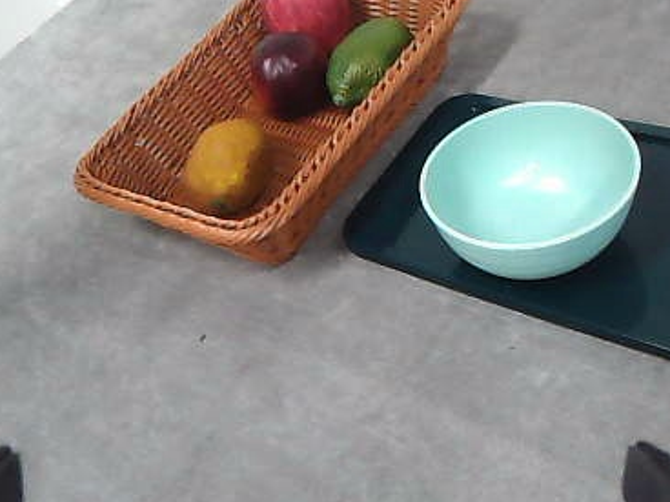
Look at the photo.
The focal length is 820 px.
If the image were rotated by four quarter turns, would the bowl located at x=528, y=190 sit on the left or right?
right
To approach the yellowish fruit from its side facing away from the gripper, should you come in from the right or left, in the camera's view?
left
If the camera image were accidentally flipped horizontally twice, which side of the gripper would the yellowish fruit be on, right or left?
left
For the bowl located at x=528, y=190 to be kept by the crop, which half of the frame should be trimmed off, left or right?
left
